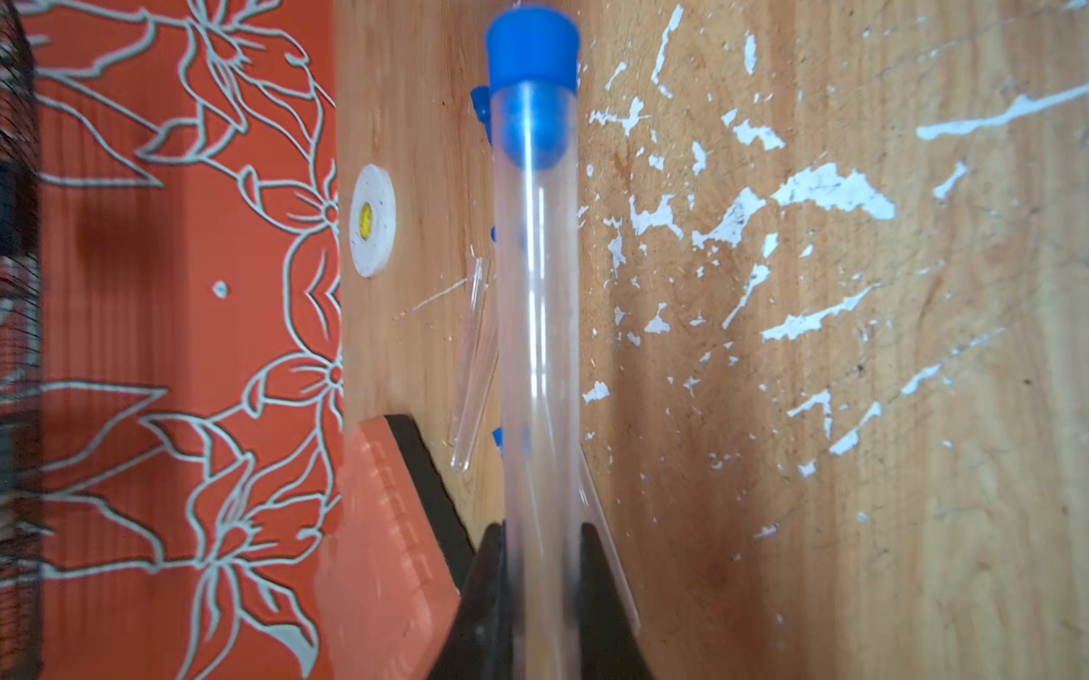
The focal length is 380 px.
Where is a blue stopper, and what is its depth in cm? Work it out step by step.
Pixel: (531, 34)
Edges: (487, 49), (578, 50)
Span in pixels = sqrt((578 - 487)**2 + (50 - 49)**2) = 91 px
Real span ~ 1.7 cm
Depth = focal length * real span / span in pixels = 380 * 1.7 / 91 = 7.1 cm
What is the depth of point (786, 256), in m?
0.150
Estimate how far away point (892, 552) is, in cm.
12.8
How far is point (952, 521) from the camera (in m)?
0.118
